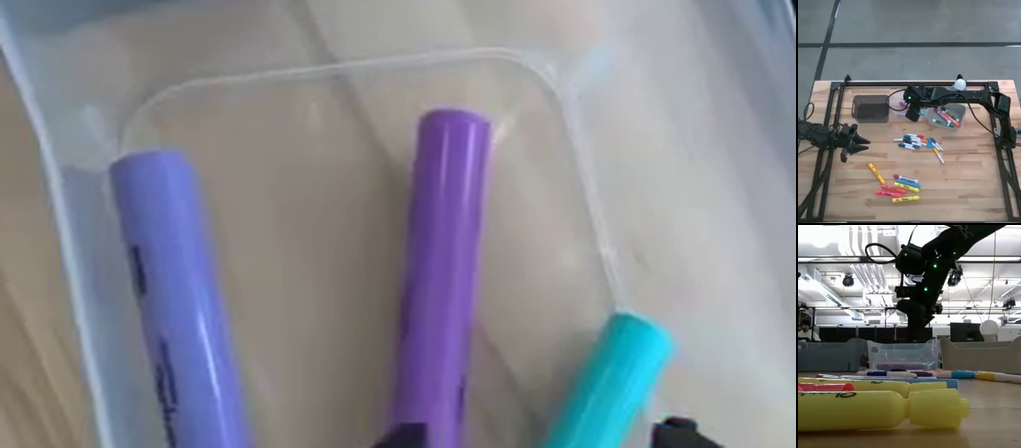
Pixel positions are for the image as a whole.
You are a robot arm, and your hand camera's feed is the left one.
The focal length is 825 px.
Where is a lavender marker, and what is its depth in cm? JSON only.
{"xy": [181, 371], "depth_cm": 18.0}
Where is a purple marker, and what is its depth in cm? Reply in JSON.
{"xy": [439, 311], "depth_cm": 19.5}
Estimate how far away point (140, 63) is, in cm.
20.5
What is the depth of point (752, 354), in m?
0.24
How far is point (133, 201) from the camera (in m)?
0.18
